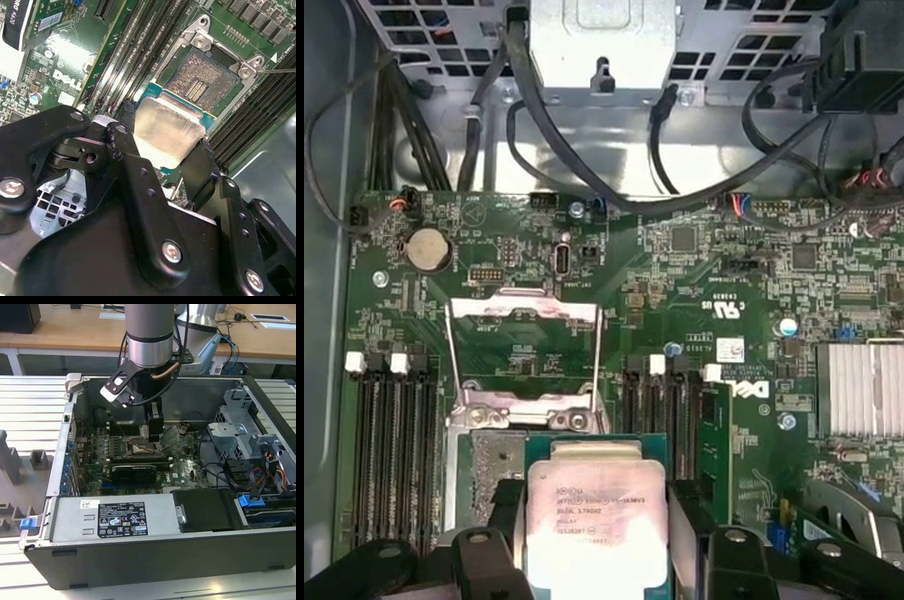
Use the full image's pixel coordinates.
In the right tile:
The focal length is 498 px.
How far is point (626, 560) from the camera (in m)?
0.148
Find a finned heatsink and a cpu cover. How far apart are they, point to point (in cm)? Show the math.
Finned heatsink: pixel (872, 390), depth ≈ 22.0 cm
Cpu cover: pixel (535, 305), depth ≈ 23.7 cm
Offset in the image plane ≈ 15.6 cm
Depth offset = 23.7 − 22.0 = 1.7 cm
Distance = √(offset in the image plane² + depth offset²) = √(15.6² + 1.7²) = 15.7 cm
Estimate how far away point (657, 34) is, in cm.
16.3
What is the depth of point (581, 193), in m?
0.243
